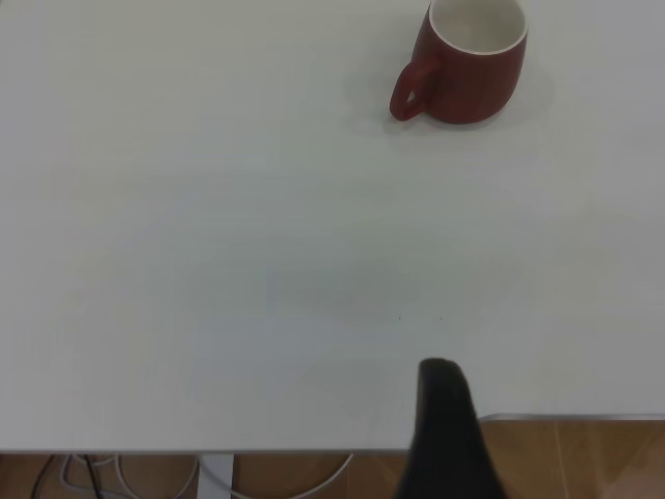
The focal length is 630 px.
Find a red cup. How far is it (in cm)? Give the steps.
Location: (460, 75)
Endpoints: (411, 57), (521, 64)
Size in pixels = √((521 − 411)² + (64 − 57)²) = 110 px
Actual size ≈ 8.8 cm
Distance from the camera = focal length × actual size ÷ size in pixels = 630 × 8.8 ÷ 110 = 50.4 cm
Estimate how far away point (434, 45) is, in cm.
49.8
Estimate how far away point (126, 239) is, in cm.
51.0
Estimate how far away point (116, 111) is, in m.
0.56
